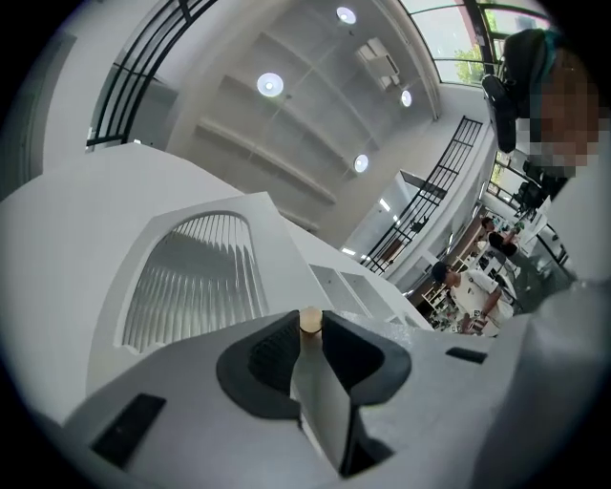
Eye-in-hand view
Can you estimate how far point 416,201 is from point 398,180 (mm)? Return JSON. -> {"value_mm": 1231}
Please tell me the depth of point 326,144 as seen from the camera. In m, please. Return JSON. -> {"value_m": 4.015}
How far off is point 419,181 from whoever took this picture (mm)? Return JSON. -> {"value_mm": 4092}
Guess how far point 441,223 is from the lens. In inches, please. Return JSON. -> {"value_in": 118.8}
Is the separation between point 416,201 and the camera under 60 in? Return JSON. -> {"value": false}
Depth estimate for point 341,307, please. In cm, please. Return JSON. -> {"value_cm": 58.5}
